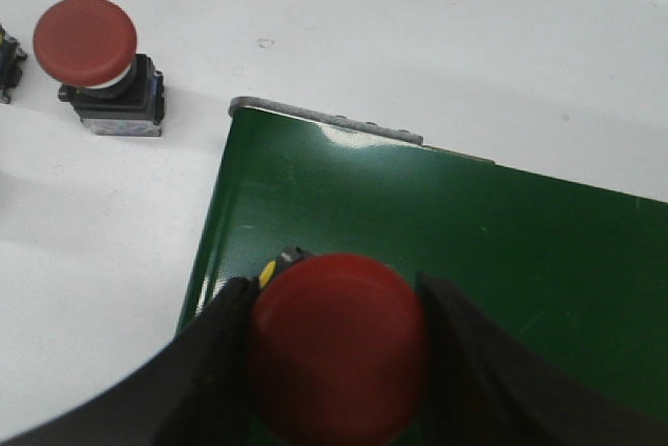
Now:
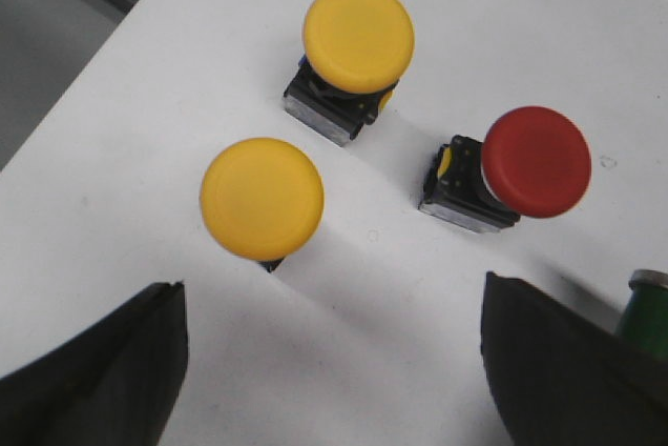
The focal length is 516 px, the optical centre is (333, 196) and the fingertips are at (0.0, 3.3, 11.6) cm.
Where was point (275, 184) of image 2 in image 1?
out of view
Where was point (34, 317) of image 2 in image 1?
out of view
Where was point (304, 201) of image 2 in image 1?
out of view
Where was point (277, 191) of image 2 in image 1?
out of view
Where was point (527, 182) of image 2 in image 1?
[71, 57]
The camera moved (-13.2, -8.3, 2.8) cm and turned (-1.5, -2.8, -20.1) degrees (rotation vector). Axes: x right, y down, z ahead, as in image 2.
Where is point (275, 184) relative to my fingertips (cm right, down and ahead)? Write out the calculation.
Match in image 1: out of view, so can't triangulate
Estimated depth ~ 16.0 cm
Right of the camera = (x - centre x) * depth / focal length = (275 - 333) * 16.0 / 516 = -1.8 cm
Down from the camera = (y - centre y) * depth / focal length = (184 - 196) * 16.0 / 516 = -0.4 cm
Offset = (right, down, depth) - fingertips = (-1.8, -0.4, 16.0) - (0.0, 3.3, 11.6) = (-1.8, -3.7, 4.4) cm
Between the fingers? no
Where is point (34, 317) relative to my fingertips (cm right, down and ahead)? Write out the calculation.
Match in image 1: out of view, so can't triangulate
Estimated depth ~ 21.1 cm
Right of the camera = (x - centre x) * depth / focal length = (34 - 333) * 21.1 / 516 = -12.2 cm
Down from the camera = (y - centre y) * depth / focal length = (317 - 196) * 21.1 / 516 = 4.9 cm
Offset = (right, down, depth) - fingertips = (-12.2, 4.9, 21.1) - (0.0, 3.3, 11.6) = (-12.2, 1.6, 9.5) cm
Between the fingers? no
